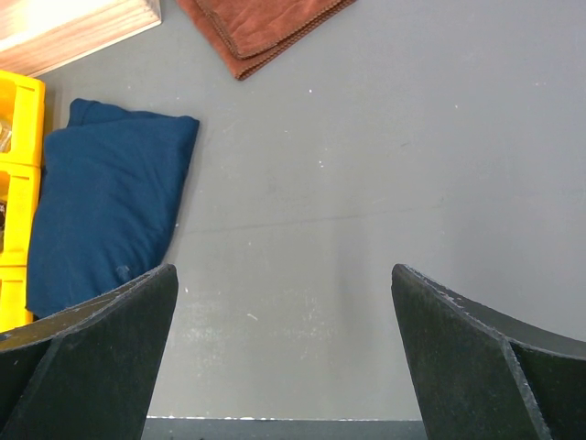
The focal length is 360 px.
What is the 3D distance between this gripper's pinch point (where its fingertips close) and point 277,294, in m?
0.21

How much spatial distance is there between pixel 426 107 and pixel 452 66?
51 mm

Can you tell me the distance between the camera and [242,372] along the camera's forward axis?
34.2 centimetres

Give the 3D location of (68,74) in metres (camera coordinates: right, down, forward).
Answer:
(-0.308, -0.203, 0.486)

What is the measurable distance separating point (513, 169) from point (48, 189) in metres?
0.49

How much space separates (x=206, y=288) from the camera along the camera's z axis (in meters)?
0.37

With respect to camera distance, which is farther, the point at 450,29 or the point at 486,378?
the point at 450,29

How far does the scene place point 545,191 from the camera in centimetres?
31.0

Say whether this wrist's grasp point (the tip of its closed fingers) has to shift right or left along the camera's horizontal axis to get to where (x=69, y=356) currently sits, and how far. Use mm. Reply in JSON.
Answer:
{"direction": "left", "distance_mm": 44}

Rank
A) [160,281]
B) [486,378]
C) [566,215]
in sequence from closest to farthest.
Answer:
[486,378] → [160,281] → [566,215]

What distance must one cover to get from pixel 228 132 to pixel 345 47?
6.27 inches

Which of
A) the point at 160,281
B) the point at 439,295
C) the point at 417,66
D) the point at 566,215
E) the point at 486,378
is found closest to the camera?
the point at 486,378

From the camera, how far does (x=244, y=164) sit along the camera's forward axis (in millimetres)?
390

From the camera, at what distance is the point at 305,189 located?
36.6 centimetres

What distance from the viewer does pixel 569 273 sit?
0.29 metres

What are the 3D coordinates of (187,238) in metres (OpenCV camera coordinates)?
(-0.114, 0.017, 0.386)

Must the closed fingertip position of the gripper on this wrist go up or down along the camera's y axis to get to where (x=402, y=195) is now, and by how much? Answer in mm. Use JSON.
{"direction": "up", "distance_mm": 46}

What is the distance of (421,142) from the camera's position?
1.137 feet

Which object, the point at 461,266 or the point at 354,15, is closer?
the point at 461,266

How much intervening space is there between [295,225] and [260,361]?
13.5cm

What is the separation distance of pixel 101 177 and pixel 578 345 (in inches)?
16.57

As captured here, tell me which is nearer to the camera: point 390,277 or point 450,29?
point 390,277

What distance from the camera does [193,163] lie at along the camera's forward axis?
405mm

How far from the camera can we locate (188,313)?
368mm

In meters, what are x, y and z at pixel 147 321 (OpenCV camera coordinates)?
(-0.048, 0.032, 0.117)

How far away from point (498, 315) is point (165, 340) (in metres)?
0.11

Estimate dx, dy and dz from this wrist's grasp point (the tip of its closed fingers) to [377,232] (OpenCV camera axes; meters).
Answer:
(0.084, -0.011, 0.189)
